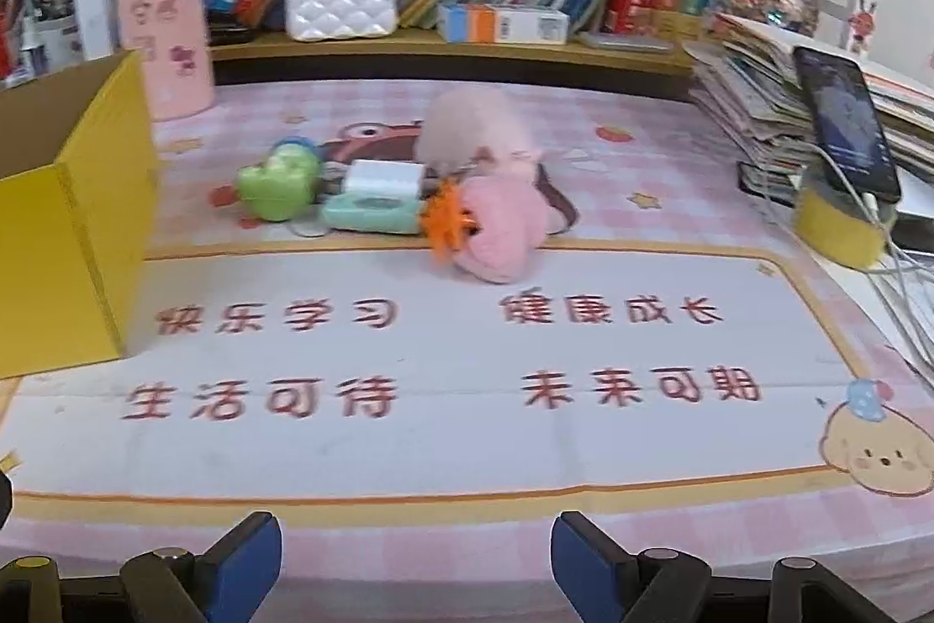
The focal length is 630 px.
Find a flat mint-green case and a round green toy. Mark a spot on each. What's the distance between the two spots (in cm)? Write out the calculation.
Flat mint-green case: pixel (372, 212), depth ≈ 39.3 cm
Round green toy: pixel (277, 191), depth ≈ 39.3 cm
Offset in the image plane ≈ 6.5 cm
Depth offset = 39.3 - 39.3 = 0.0 cm
Distance = √(offset in the image plane² + depth offset²) = √(6.5² + 0.0²) = 6.5 cm
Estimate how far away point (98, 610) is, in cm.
8.0
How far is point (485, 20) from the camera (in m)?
0.627
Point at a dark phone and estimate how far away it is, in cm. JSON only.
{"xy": [845, 122], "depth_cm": 39.9}
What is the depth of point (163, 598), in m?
0.078
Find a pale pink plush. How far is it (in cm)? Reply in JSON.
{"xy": [477, 130], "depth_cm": 39.8}
